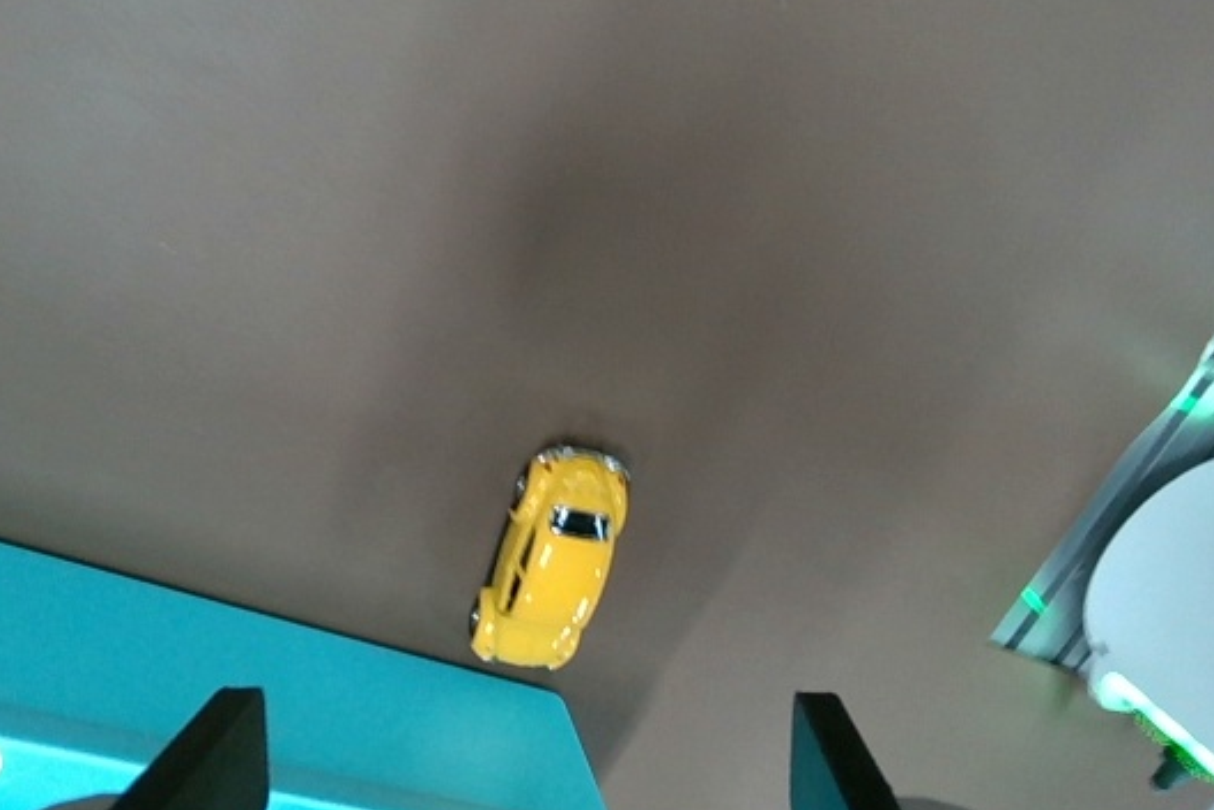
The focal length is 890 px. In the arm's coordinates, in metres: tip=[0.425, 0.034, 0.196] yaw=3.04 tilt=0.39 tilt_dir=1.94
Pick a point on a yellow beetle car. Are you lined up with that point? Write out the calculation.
Yellow beetle car: at (532, 613)
Where the gripper would land: (462, 312)
Gap right in the image ≈ 0.018 m
Gap up in the image ≈ -0.126 m
Image right, in the arm's axes = (cos(yaw), sin(yaw)) = (cos(3.04), sin(3.04)) = (-0.995, 0.101)
Image up, in the arm's axes = (-sin(yaw), cos(yaw)) = (-0.101, -0.995)
Move = gap right × image right + gap up × image up = 0.018 × (-0.995, 0.101) + (-0.126) × (-0.101, -0.995) = (-0.005, 0.127) m
Goal = tip + move = (0.425, 0.034) + (-0.005, 0.127) = (0.420, 0.161) m
Distance to move = √((-0.005)² + 0.127²) = 0.127 m
Lined up (within 0.02 m)? 0.127 ≥ 0.02, so no
